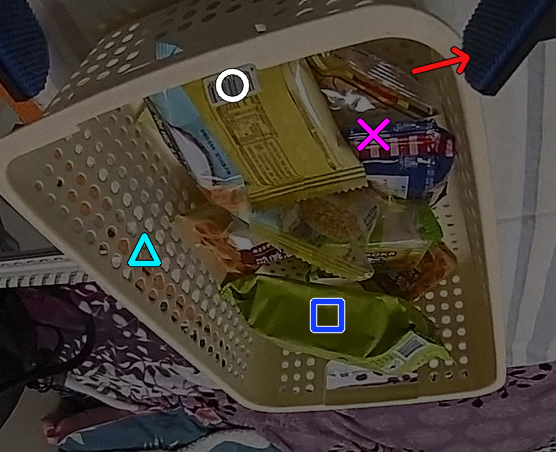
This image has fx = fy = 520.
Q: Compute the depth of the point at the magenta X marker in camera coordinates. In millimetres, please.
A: 207 mm.
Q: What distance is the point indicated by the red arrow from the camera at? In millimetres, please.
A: 104 mm.
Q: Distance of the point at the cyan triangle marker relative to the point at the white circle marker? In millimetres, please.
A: 127 mm.
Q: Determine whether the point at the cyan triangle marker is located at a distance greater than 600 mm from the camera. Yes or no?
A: No.
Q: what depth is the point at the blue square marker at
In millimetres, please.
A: 299 mm.
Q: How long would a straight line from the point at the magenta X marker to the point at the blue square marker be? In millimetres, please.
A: 128 mm.
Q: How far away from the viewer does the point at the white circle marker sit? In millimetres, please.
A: 188 mm.
